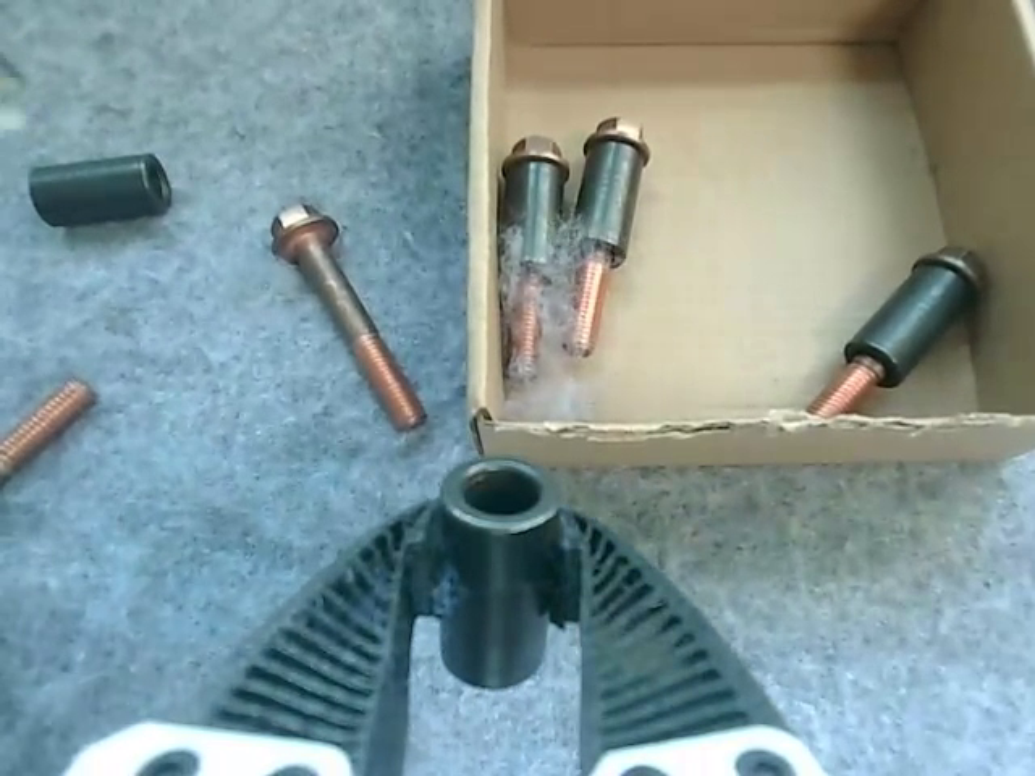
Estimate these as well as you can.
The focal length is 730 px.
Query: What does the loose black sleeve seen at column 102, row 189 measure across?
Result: 1.8 cm wide.
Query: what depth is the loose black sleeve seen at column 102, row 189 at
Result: The camera is 21.8 cm from the loose black sleeve seen at column 102, row 189.
